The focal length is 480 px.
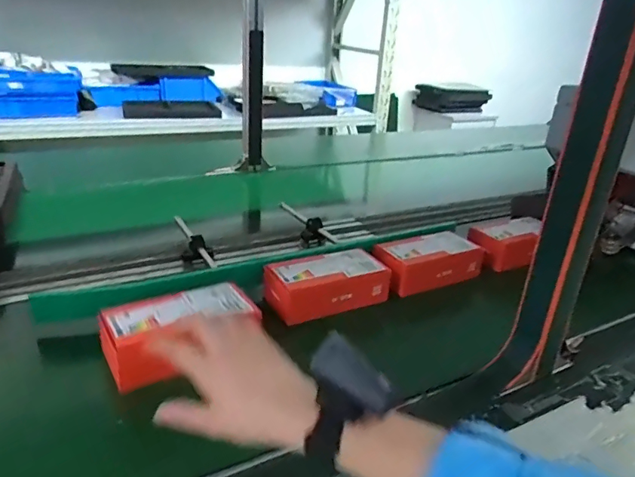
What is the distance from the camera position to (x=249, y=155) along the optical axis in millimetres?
1327

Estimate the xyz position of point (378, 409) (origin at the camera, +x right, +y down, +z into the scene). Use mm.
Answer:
(44, 121, 344)

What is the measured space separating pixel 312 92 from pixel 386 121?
0.56 metres

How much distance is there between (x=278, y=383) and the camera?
410 millimetres

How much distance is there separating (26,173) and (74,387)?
1200mm

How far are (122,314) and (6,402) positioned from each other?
34.5 centimetres

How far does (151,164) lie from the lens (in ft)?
5.37

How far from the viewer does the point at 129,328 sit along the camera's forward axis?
56.6cm

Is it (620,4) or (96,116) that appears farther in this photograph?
(96,116)

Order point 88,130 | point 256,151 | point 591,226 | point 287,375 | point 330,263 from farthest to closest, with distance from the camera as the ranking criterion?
point 88,130 > point 256,151 > point 330,263 > point 591,226 > point 287,375

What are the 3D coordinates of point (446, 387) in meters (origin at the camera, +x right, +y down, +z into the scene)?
(0.151, 0.175, 0.569)

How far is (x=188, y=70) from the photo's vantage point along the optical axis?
2.35 meters

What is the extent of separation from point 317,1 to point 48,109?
152.4cm

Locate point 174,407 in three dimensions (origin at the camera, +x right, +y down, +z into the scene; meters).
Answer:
(-0.126, 0.148, 0.425)

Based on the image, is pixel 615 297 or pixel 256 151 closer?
pixel 615 297

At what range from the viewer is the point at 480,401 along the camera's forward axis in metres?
0.56

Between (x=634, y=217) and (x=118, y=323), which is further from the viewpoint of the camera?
(x=634, y=217)

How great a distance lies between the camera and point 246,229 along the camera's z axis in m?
1.39

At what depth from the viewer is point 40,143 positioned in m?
1.91

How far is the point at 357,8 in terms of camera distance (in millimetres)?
2527

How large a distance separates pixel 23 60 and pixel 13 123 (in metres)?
0.43

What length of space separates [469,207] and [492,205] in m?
0.05

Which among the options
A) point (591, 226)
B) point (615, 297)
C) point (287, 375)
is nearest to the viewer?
point (287, 375)
